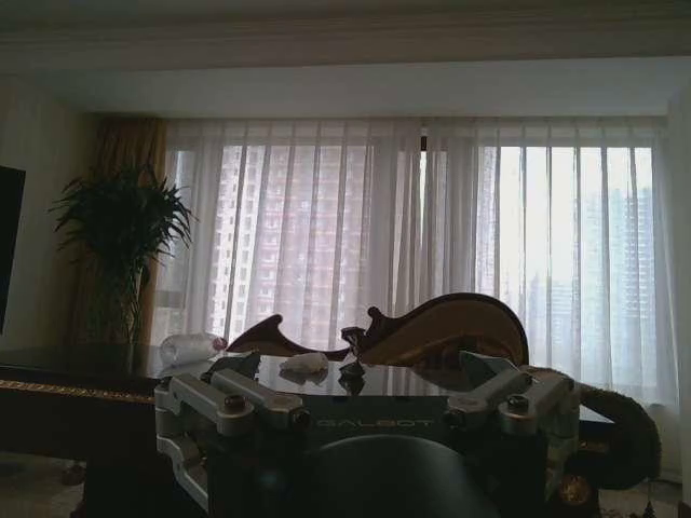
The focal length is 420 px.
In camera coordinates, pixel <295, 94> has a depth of 2.61 metres.
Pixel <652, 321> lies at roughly 2.63 metres from the camera.
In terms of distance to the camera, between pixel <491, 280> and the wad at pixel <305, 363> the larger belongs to pixel <491, 280>.
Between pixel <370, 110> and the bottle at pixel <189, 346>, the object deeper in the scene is pixel <370, 110>.
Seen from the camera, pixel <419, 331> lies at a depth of 2.21 metres.
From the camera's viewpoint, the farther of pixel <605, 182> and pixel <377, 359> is pixel <605, 182>.
